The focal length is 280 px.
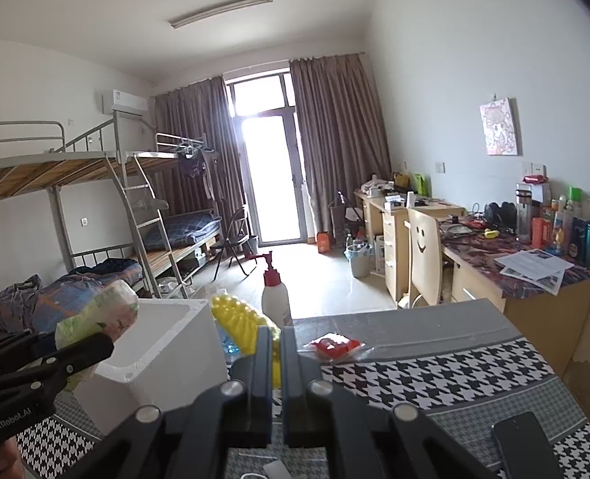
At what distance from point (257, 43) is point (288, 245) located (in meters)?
3.079

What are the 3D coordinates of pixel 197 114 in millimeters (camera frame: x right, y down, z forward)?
(-1401, -1901, 3601)

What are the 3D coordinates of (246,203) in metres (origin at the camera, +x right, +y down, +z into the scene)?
(-0.696, -0.528, 3.881)

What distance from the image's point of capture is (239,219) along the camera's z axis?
10.044 ft

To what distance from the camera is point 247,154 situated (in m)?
3.869

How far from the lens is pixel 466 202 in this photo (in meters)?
1.650

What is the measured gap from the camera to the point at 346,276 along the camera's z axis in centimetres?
268.2

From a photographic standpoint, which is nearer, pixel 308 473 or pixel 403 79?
pixel 308 473

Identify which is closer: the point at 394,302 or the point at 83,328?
the point at 83,328

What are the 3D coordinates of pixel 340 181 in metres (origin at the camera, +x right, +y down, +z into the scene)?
(0.636, -0.810, 3.708)

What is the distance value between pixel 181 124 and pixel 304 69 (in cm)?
197.5

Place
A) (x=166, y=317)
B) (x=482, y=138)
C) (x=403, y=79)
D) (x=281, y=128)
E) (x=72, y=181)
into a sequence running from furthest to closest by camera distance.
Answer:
(x=281, y=128) → (x=403, y=79) → (x=72, y=181) → (x=482, y=138) → (x=166, y=317)

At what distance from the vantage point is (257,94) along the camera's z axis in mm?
3665

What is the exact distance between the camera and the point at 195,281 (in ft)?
10.011

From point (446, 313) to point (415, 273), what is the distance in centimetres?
87.1

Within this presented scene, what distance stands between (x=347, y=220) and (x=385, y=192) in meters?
0.640

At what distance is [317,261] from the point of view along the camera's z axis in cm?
325.2

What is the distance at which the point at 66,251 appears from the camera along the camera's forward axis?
1996 mm

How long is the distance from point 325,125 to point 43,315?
12.102 ft

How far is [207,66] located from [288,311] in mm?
4305

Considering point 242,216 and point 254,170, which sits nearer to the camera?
point 242,216

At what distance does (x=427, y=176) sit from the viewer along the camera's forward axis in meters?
2.318

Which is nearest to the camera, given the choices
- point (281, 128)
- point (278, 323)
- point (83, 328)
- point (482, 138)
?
point (83, 328)
